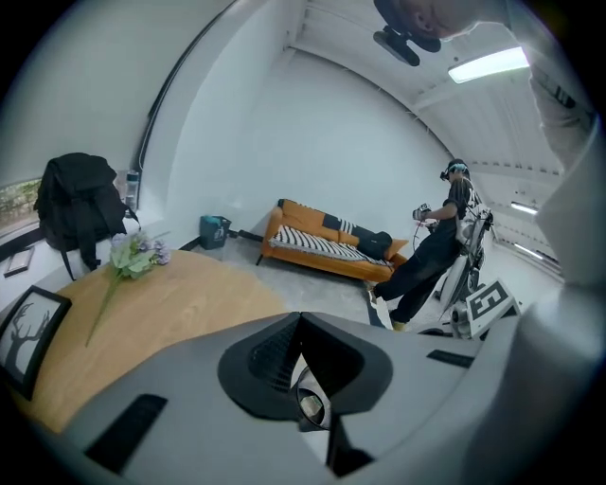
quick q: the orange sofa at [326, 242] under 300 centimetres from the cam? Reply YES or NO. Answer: YES
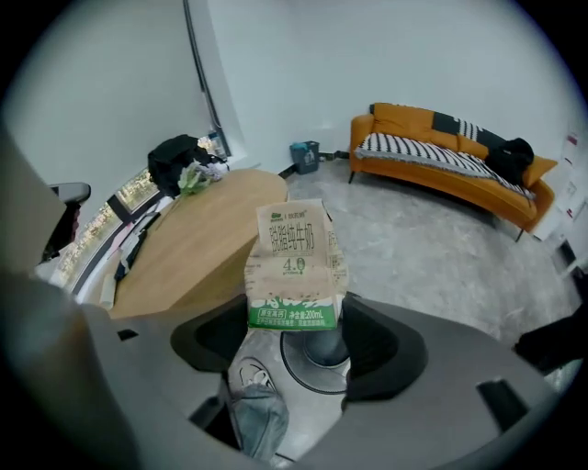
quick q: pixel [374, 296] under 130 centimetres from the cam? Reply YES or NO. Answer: YES
